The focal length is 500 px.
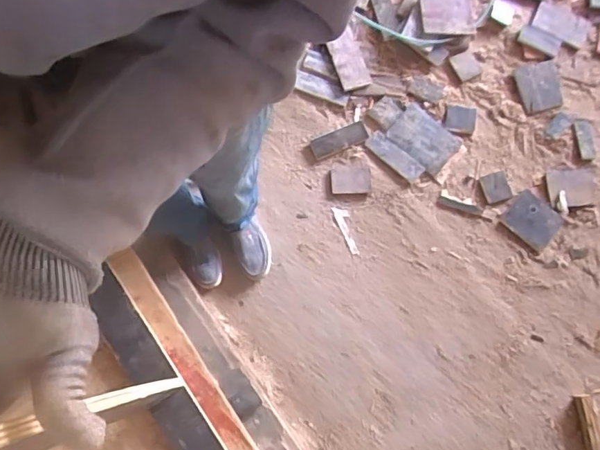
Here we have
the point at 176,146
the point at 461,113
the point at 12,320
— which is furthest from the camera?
the point at 461,113

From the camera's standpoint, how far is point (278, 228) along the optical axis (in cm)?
147.4

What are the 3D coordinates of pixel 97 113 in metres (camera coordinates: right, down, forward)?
(-0.125, -0.068, 0.312)

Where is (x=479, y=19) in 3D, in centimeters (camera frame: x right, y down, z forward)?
(54.0, -61.3, 152.3)

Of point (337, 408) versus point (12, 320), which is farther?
point (337, 408)

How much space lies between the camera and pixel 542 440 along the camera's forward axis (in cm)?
133.4

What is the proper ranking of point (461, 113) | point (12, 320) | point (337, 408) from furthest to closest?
point (461, 113), point (337, 408), point (12, 320)

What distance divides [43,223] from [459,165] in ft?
4.506

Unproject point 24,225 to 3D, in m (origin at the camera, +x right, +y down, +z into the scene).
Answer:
(-0.146, 0.001, 0.265)

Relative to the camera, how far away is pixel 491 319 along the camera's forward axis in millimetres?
1397

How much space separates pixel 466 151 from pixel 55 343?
54.81 inches

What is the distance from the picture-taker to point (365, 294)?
142.3 centimetres

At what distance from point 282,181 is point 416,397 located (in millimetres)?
731

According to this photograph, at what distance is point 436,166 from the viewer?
148.5 cm

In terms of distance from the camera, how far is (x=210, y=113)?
347mm

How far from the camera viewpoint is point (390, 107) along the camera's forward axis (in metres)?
1.522

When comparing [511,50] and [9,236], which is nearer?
[9,236]

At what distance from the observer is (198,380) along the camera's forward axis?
2.453 feet

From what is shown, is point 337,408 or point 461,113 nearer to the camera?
point 337,408

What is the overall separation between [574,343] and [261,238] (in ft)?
3.044

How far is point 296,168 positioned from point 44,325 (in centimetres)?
126.1

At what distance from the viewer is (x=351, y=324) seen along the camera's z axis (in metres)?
1.399

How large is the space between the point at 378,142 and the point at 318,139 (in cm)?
17.9
